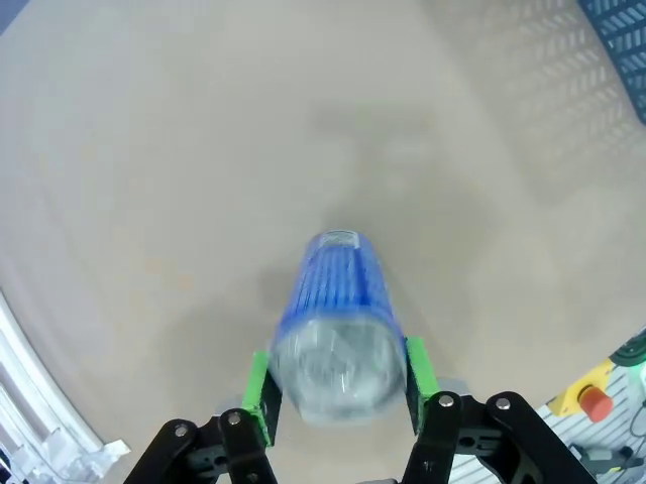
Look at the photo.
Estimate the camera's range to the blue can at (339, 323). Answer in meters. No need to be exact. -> about 0.12 meters
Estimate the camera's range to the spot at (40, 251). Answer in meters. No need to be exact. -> about 0.26 meters
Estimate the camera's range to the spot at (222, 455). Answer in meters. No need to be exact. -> about 0.10 meters
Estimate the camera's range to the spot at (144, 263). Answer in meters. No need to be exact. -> about 0.26 meters
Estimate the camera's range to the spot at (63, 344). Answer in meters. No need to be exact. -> about 0.28 meters
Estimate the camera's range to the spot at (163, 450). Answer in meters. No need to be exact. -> about 0.09 meters
